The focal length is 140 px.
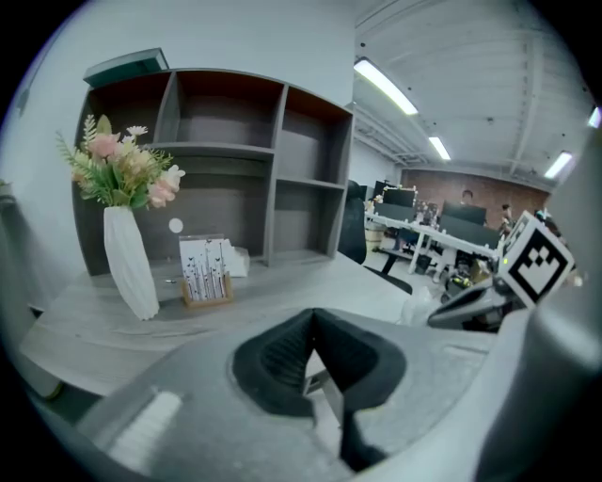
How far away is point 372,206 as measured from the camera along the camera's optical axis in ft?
8.24

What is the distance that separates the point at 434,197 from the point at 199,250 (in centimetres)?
503.4

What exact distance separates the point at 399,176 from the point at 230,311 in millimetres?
5471

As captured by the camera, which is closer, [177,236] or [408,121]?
[177,236]

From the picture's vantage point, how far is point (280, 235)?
1.776 feet

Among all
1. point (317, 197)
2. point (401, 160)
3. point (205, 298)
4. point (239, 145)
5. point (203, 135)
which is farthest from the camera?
point (401, 160)

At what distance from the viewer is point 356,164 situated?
3299mm

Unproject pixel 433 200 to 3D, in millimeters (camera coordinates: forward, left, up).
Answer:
(3224, -3656, 1105)

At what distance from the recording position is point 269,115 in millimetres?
381

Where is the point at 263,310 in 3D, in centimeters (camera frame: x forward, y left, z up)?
(26.2, 8.6, -14.3)

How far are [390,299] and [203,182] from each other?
638mm

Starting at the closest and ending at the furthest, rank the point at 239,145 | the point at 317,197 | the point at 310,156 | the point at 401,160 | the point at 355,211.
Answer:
the point at 239,145
the point at 310,156
the point at 317,197
the point at 355,211
the point at 401,160

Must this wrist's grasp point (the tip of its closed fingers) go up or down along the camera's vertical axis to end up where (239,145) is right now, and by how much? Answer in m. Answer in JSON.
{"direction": "up", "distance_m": 0.278}

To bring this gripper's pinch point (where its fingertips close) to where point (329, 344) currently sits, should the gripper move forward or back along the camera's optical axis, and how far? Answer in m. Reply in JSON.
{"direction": "back", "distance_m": 0.027}

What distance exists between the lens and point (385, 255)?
2.53m

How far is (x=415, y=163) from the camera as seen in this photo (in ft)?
11.36

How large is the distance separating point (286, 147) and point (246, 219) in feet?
0.95

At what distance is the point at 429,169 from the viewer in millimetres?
3166

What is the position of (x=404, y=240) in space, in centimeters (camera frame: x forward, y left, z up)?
(224.0, -175.4, -2.5)

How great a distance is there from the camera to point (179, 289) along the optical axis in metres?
0.26

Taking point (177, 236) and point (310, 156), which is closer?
point (177, 236)

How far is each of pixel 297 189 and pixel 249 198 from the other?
0.18 meters

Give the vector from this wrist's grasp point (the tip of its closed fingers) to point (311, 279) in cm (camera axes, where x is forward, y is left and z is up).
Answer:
(28.5, -0.7, -6.1)

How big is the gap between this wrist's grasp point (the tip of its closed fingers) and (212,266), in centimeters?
24.5

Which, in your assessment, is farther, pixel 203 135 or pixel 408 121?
pixel 408 121

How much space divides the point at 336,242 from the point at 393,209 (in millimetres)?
2068

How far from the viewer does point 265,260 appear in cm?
44.3
